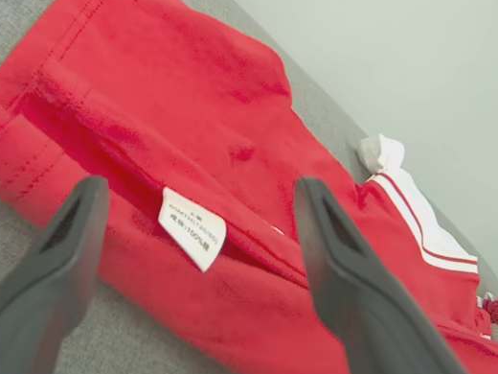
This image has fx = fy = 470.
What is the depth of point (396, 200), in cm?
34.5
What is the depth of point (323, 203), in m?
0.091
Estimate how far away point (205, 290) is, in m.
0.173
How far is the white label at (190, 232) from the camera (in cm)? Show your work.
Actual size ≈ 2.6 cm
Edge pixels: (159, 214), (219, 249)
Size in pixels = √((219 − 159)² + (249 − 214)²) = 69 px
Depth = focal length × actual size ÷ size in pixels = 470 × 2.6 ÷ 69 = 17.7 cm
